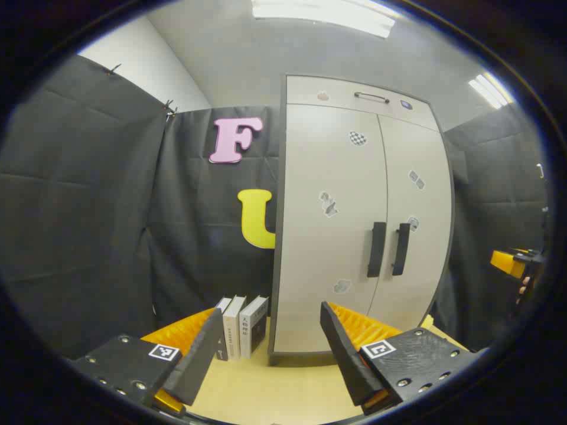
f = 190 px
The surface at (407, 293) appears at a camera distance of 42 centimeters.
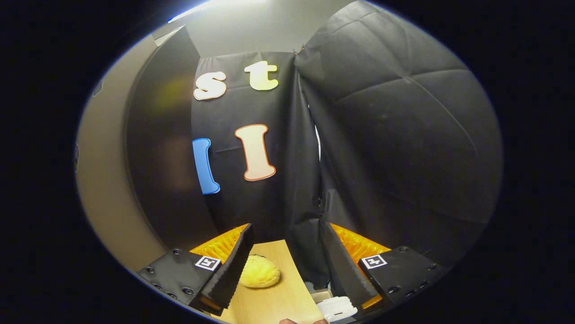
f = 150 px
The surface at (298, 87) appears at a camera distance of 76 centimeters.
